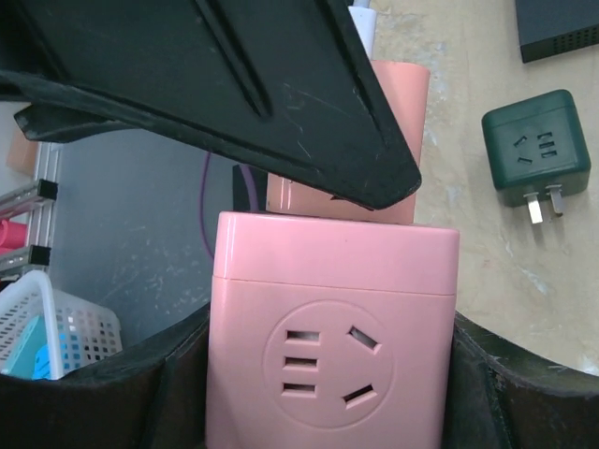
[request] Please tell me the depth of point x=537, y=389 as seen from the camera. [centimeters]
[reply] 5.5 cm
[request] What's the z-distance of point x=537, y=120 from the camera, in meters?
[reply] 0.247 m
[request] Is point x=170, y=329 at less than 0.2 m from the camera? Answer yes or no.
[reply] yes
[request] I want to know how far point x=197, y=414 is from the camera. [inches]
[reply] 3.7 in
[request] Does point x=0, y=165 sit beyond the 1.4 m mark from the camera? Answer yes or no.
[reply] no
